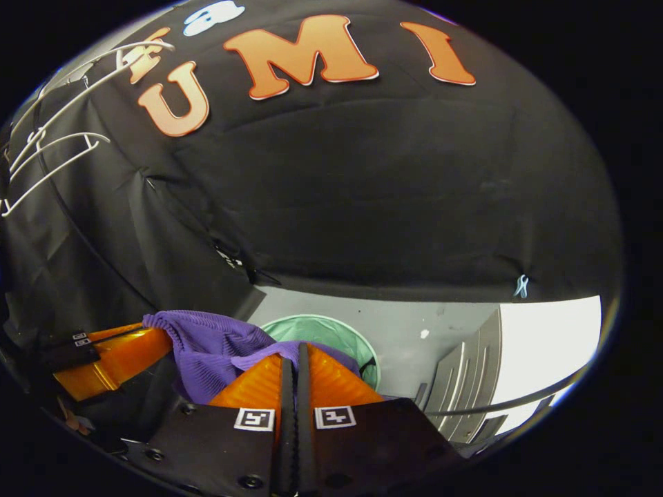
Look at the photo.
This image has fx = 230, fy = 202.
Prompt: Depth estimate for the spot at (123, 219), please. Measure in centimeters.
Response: 64.1 cm.

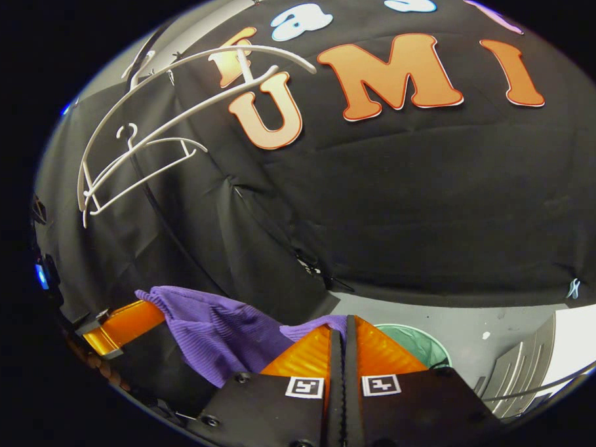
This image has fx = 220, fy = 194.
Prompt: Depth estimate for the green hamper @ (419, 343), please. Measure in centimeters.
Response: 49.5 cm.

